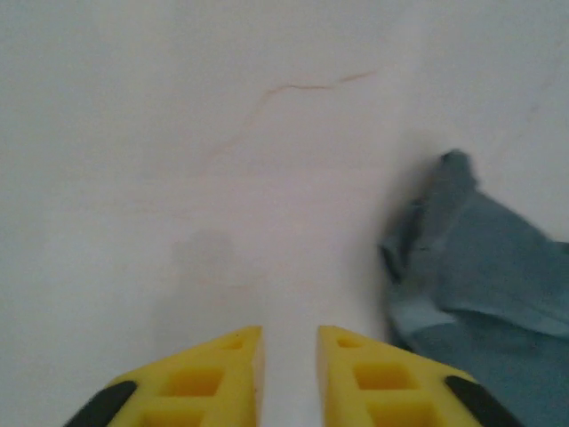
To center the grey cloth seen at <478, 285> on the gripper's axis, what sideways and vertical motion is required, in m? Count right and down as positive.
(0.119, 0.062)
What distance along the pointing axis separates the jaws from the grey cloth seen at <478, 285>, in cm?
10.8
